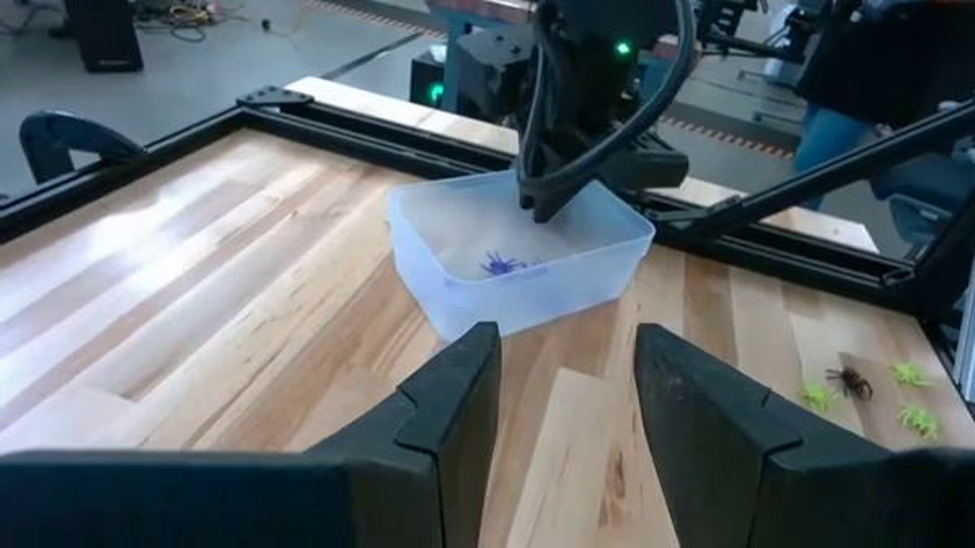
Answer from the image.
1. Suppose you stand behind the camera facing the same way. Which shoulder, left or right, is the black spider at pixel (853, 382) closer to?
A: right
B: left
A
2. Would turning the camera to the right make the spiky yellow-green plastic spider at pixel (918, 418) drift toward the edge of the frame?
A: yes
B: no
B
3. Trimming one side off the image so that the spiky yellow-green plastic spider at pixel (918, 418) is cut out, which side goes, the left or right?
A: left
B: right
B
